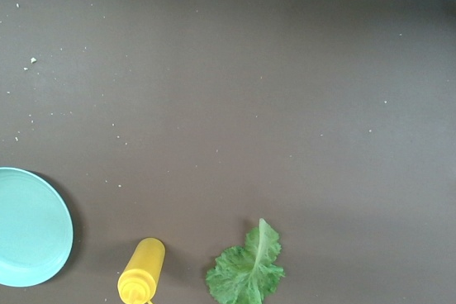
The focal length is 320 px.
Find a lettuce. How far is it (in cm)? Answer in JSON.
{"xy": [245, 275], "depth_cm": 50.8}
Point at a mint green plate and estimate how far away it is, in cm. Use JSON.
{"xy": [11, 220], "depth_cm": 52.3}
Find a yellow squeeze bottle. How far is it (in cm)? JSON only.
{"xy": [139, 279], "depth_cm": 38.0}
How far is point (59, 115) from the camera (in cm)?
49.0
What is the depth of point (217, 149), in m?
0.49
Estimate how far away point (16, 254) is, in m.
0.53
